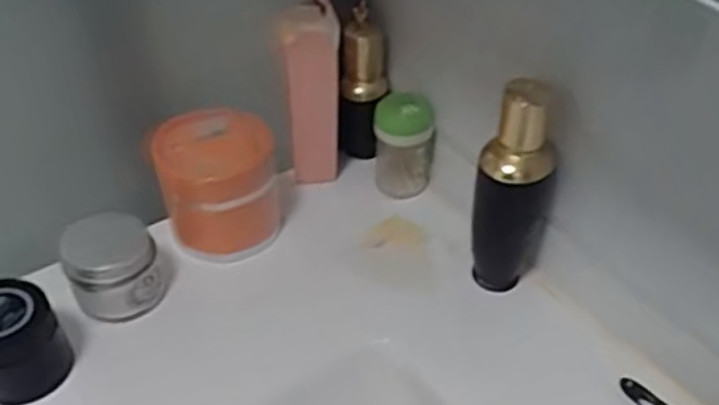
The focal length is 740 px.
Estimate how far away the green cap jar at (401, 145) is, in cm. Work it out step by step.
Endpoints: (404, 91), (404, 199)
Actual size: about 9.2 cm
Size in pixels = 199 - 91 = 108 px
Depth = focal length * actual size / size in pixels = 740 * 9.2 / 108 = 63.0 cm
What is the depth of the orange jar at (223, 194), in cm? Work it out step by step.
Endpoints: (214, 109), (214, 260)
Actual size: about 11.4 cm
Size in pixels = 260 - 109 = 151 px
Depth = focal length * actual size / size in pixels = 740 * 11.4 / 151 = 55.9 cm
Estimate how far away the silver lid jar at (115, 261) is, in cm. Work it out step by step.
Endpoints: (88, 216), (139, 317)
Actual size: about 8.0 cm
Size in pixels = sqrt((139 - 88)^2 + (317 - 216)^2) = 113 px
Depth = focal length * actual size / size in pixels = 740 * 8.0 / 113 = 52.4 cm
